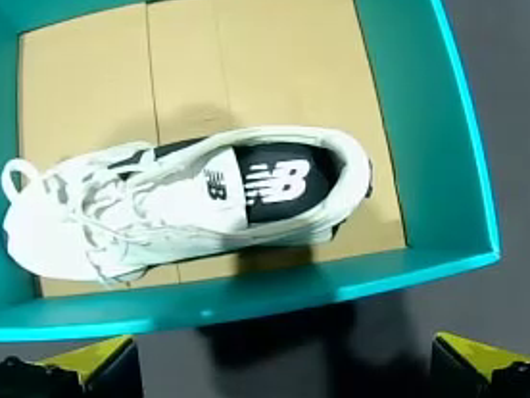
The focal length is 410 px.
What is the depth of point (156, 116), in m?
0.353
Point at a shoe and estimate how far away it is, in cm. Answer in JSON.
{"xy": [179, 191], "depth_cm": 26.2}
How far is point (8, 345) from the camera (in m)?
0.316
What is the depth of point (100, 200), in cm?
26.3
